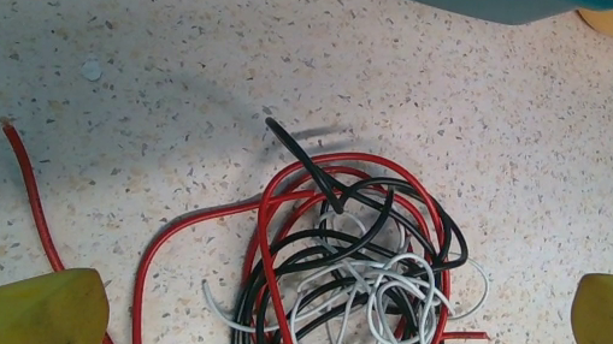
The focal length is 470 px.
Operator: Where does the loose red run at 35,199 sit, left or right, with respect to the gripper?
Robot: Left
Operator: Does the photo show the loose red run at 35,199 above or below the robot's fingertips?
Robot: Above
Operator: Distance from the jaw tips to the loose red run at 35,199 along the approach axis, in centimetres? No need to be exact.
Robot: 6 cm
